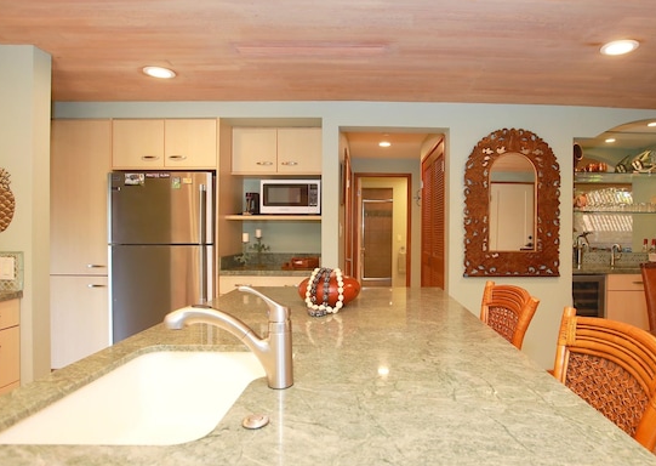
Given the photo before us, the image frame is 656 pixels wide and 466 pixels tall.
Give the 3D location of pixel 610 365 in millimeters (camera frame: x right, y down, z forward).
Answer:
(722, 340, 1018)

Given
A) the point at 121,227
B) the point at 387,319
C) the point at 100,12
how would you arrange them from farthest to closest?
the point at 121,227, the point at 100,12, the point at 387,319

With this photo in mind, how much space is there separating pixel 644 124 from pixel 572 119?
1.03 meters

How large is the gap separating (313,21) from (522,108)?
2025mm

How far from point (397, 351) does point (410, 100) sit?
250 centimetres

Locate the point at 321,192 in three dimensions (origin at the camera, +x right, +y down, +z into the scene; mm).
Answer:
(-49, -326, 3291)

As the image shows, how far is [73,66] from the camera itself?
2.58 m

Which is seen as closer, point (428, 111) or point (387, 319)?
point (387, 319)

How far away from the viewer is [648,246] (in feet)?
13.5

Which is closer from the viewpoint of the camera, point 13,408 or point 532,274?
point 13,408

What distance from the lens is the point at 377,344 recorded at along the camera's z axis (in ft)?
3.74

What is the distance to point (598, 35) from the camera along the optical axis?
2.08 metres

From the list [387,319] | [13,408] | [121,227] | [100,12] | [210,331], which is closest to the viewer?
[13,408]

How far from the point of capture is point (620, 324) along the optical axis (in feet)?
3.24

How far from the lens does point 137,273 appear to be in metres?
3.13

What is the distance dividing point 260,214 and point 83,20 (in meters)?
1.82

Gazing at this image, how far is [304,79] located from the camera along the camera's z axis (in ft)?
8.99

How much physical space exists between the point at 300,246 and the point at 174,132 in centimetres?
150

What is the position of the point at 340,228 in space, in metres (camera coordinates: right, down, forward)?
(0.11, -0.03, 3.51)

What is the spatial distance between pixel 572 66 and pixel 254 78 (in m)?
1.99

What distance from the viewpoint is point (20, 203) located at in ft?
7.60

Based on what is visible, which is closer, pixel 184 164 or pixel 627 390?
pixel 627 390

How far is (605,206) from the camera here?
13.0 ft
